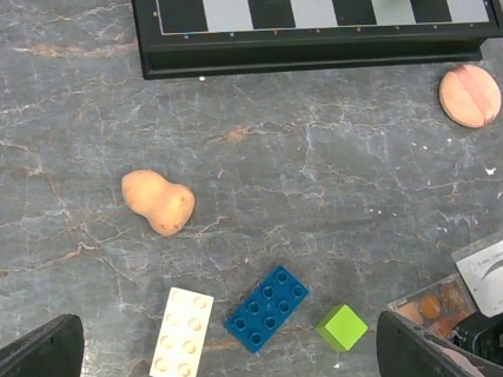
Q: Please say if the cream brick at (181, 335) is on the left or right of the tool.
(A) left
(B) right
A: A
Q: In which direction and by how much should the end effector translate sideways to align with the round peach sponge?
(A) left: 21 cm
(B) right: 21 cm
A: B
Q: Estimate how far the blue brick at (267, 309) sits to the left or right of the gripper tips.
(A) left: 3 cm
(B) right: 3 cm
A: B
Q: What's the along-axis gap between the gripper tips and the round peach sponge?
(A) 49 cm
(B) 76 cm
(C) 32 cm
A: C
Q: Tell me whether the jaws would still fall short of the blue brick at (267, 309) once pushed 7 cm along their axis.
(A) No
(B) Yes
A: B
